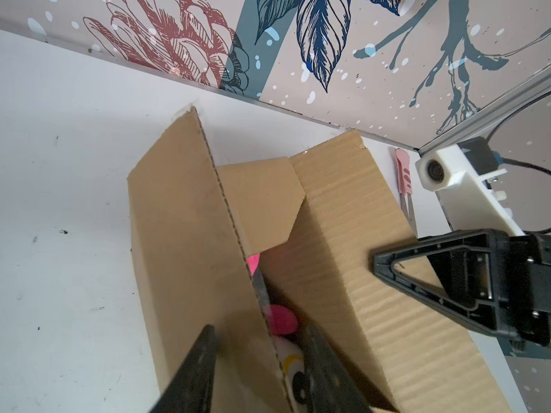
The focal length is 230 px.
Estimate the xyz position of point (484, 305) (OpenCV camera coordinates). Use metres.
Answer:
(0.137, 0.061, 0.167)

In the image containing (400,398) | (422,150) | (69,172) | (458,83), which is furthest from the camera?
(422,150)

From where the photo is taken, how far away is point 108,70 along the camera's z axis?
0.332m

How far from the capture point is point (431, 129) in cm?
69.0

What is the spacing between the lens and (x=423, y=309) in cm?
18.1

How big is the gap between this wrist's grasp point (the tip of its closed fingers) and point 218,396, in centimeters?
2.6

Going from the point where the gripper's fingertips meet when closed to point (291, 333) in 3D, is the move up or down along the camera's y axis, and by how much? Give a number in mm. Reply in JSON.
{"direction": "down", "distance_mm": 62}

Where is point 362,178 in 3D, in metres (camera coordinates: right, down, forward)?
(0.072, -0.022, 0.202)

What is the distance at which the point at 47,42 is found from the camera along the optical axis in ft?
1.037

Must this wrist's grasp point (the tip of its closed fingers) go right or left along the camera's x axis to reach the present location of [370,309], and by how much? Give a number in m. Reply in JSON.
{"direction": "right", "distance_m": 0.078}

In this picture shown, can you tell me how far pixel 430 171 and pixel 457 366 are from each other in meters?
0.145

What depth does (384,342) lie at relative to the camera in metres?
0.174

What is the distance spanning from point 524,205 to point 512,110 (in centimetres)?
21.5

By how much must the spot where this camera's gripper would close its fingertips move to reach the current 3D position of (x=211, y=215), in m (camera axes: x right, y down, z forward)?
(-0.019, -0.045, 0.002)

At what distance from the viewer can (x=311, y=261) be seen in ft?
0.673

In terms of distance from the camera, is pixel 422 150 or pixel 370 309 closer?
pixel 370 309

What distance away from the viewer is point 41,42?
0.972 ft

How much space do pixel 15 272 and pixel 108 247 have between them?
0.077 metres

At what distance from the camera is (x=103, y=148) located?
0.288 m

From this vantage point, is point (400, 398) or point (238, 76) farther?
point (238, 76)

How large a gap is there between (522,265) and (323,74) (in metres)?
0.435

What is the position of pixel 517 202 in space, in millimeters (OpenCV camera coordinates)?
(561, -10, 587)

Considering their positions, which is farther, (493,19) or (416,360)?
(493,19)

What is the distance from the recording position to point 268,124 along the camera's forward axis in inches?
17.93

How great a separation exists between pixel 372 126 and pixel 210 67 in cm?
44.3

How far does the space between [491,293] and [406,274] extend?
0.157 feet

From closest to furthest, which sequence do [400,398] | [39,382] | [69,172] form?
[400,398] < [39,382] < [69,172]
